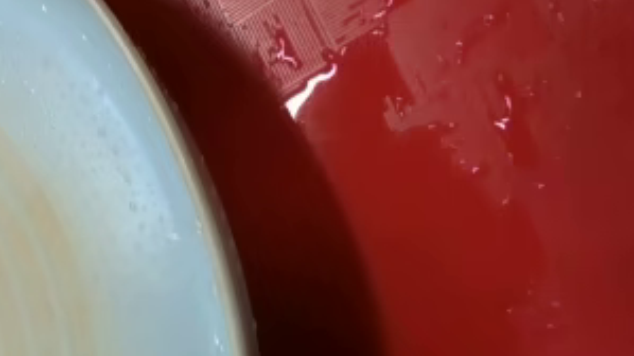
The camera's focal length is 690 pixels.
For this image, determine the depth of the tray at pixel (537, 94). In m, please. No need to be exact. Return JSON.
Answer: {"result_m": 0.09}
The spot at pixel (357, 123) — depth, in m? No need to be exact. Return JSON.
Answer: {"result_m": 0.10}
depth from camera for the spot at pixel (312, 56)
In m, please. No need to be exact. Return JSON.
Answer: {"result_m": 0.10}
